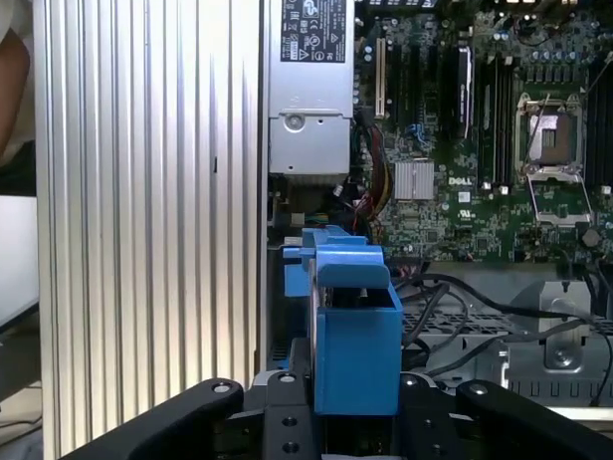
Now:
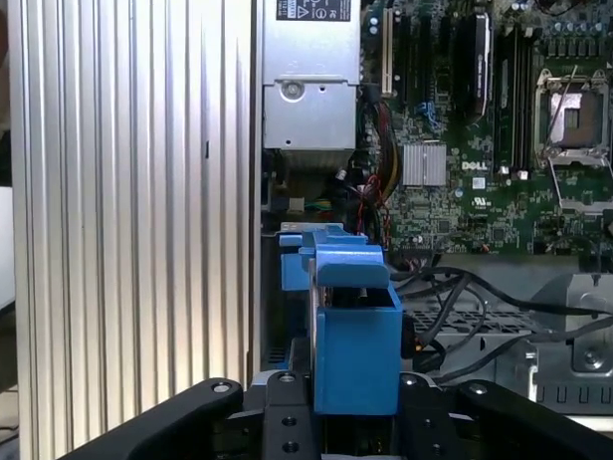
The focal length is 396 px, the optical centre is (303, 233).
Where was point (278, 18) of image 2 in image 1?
[282, 60]
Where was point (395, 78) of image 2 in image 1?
[387, 101]
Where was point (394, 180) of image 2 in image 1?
[386, 196]
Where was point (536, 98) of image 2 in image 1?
[516, 119]
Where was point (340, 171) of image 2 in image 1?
[337, 186]
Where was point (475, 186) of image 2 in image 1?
[460, 200]
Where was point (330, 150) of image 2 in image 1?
[327, 174]
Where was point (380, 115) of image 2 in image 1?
[373, 138]
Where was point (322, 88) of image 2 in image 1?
[321, 120]
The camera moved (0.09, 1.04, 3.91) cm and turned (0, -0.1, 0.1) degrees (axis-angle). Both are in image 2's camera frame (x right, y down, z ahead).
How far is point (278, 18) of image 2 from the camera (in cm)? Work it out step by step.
Same point in image 1: (282, 60)
Lens distortion: small
With the camera's turn undone = (282, 60) rotated by (0, 0.1, -0.1) degrees = (282, 60)
Disparity in y = 60 - 18 = 42 px
Pixels from centre = 60 - 233 = -173 px
Depth = (focal length * move down - pixels from centre * move ahead) / disparity = (396 * 1.04 - (-173) * 3.91) / 42 = (411.84 - (-676.43)) / 42 = 1088.27 / 42 = 25.9 cm
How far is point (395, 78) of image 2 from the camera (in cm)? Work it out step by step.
Same point in image 1: (387, 101)
Lens distortion: small
With the camera's turn undone = (387, 101) rotated by (0, 0.1, -0.1) degrees = (387, 101)
Disparity in y = 101 - 78 = 23 px
Pixels from centre = 101 - 233 = -132 px
Depth = (focal length * move down - pixels from centre * move ahead) / disparity = (396 * 1.04 - (-132) * 3.91) / 23 = (411.84 - (-516.12)) / 23 = 927.96 / 23 = 40.3 cm
